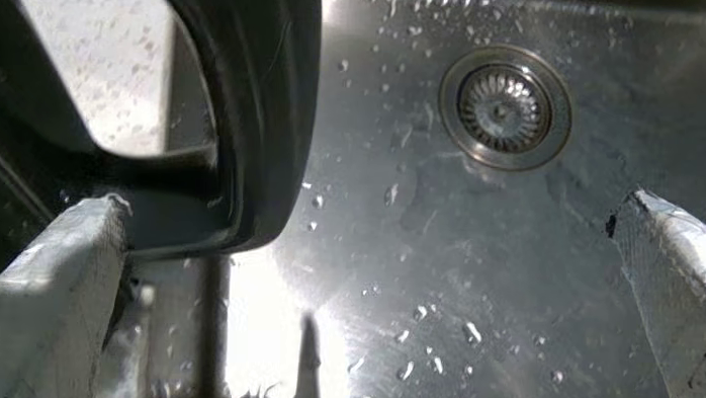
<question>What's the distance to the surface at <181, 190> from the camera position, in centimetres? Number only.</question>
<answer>16.9</answer>
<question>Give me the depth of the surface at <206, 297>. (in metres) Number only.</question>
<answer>0.456</answer>
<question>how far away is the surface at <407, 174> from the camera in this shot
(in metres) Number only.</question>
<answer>0.545</answer>
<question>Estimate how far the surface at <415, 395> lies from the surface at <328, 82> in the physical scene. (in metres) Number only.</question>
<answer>0.262</answer>
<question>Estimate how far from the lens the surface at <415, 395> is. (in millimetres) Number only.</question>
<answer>482</answer>
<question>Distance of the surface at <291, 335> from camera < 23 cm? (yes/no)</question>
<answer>no</answer>
